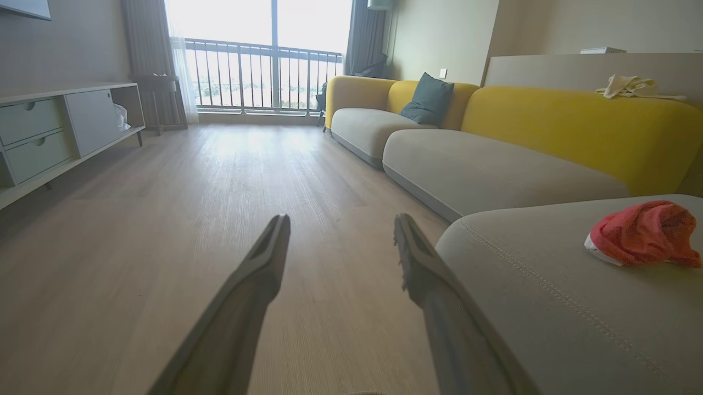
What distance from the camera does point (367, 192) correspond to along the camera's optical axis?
1553 mm

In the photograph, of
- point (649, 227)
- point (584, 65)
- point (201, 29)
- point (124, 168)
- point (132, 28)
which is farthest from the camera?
point (201, 29)

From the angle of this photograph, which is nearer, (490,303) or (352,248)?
(490,303)

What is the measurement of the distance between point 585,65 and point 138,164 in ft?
8.67

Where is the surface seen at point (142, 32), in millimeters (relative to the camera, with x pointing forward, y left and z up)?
(2480, 1975, 1501)

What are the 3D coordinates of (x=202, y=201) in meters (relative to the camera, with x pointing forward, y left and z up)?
(1.320, 0.723, -0.058)

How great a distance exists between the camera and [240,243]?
1.03 metres

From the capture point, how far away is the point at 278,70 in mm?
3259

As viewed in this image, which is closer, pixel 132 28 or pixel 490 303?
pixel 490 303

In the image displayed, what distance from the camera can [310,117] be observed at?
3442mm

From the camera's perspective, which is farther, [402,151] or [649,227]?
[402,151]

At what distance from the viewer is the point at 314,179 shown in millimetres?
1692

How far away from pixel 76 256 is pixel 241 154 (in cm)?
129.4

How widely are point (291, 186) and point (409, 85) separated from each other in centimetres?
146.9

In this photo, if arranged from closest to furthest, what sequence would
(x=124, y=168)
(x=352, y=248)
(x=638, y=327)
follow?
1. (x=638, y=327)
2. (x=352, y=248)
3. (x=124, y=168)

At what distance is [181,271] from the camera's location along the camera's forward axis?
0.86m

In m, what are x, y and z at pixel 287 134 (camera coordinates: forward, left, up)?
(2.833, 0.650, 0.581)

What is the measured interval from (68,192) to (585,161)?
2.42 meters

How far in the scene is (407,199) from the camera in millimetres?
1516

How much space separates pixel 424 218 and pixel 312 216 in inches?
21.21

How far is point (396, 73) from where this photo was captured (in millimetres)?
3092

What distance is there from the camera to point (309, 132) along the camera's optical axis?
9.691ft

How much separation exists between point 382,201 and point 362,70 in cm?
243.5
